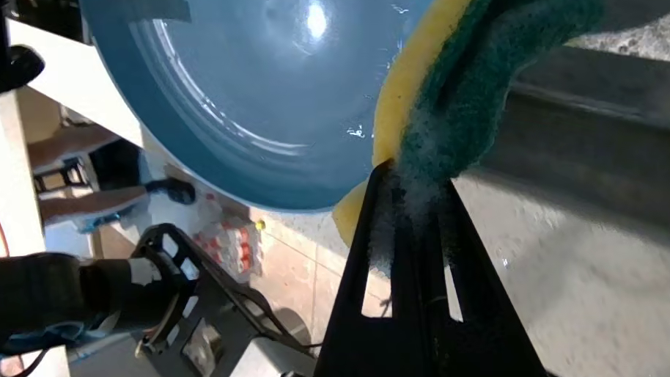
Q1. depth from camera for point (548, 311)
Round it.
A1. approximately 26cm

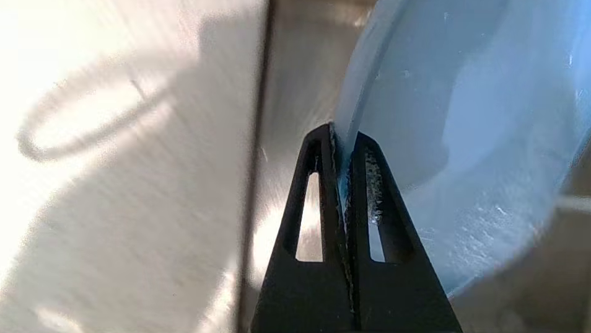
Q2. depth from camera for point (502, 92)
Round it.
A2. approximately 20cm

